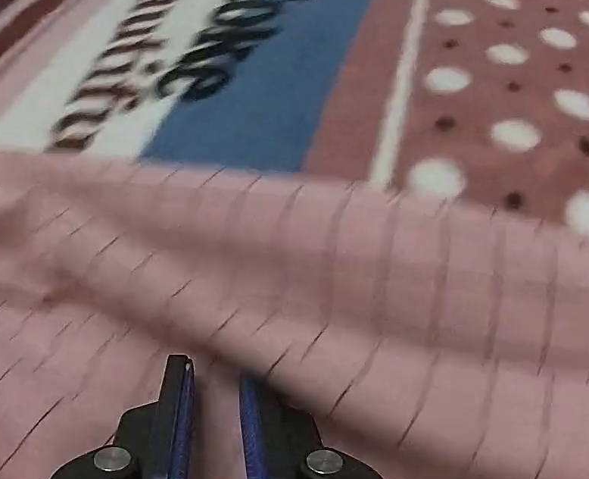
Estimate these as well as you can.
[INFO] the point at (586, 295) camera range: 106 millimetres
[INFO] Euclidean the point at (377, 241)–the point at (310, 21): 160 millimetres
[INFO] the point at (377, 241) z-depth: 130 millimetres
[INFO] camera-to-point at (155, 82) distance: 234 millimetres
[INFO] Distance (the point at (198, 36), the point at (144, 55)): 34 millimetres
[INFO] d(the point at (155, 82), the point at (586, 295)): 222 millimetres
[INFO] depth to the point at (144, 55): 255 millimetres
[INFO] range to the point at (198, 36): 255 millimetres
